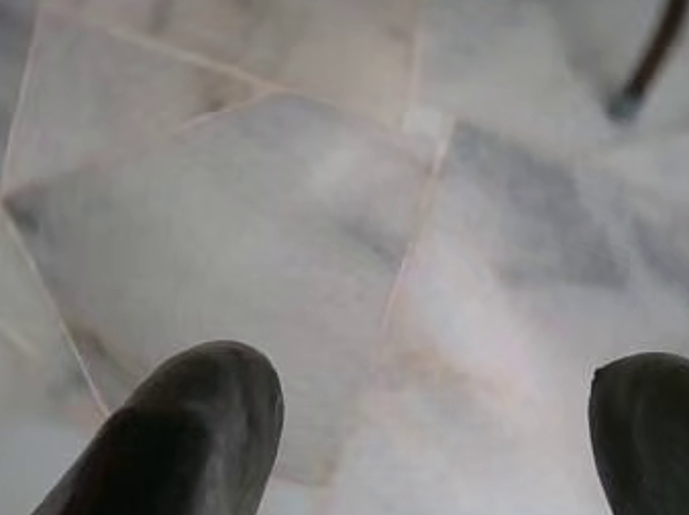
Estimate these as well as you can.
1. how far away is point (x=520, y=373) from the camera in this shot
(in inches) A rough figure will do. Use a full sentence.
Relative to the camera, point (x=520, y=373) sits at a depth of 27 inches.
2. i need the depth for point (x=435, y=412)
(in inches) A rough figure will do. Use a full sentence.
The estimated depth of point (x=435, y=412) from the camera is 26 inches.
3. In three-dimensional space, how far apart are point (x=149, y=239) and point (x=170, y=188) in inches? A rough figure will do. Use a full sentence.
Between point (x=149, y=239) and point (x=170, y=188), the distance is 2 inches.
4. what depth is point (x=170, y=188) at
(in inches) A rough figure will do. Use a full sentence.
The range from the camera to point (x=170, y=188) is 27 inches.
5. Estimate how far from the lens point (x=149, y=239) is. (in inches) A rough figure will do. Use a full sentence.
The distance from the camera to point (x=149, y=239) comes out to 27 inches.
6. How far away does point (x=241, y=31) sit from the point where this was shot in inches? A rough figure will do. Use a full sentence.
Looking through the camera, point (x=241, y=31) is about 29 inches away.
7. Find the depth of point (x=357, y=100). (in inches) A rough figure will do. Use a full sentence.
The estimated depth of point (x=357, y=100) from the camera is 29 inches.
